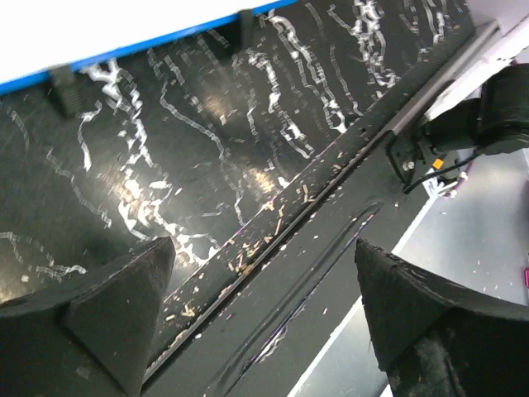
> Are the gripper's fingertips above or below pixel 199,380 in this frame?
above
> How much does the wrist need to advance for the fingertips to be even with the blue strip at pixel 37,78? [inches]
4.2 in
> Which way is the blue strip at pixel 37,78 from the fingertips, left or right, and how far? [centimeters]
left by 14.2 cm
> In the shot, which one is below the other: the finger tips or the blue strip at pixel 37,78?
the finger tips
